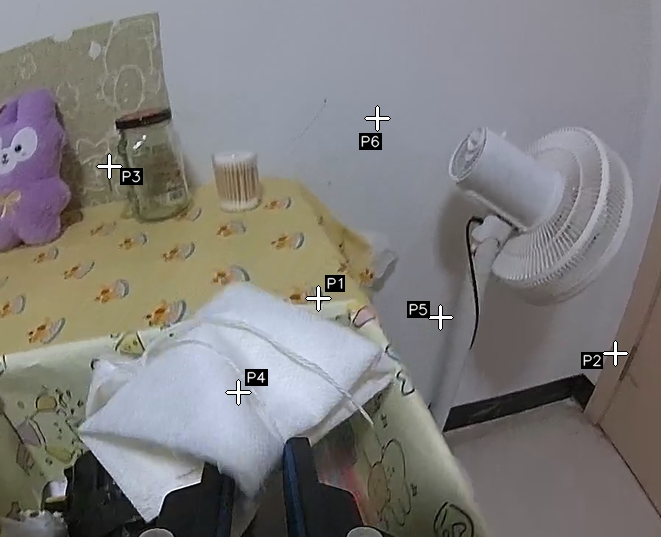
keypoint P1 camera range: 386 millimeters.
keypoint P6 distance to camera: 693 millimeters.
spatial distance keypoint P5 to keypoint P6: 430 millimeters.
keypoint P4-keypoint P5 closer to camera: Keypoint P4.
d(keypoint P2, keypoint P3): 1272 millimeters.
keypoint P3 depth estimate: 613 millimeters.
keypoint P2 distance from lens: 1070 millimeters.
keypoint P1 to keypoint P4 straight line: 282 millimeters.
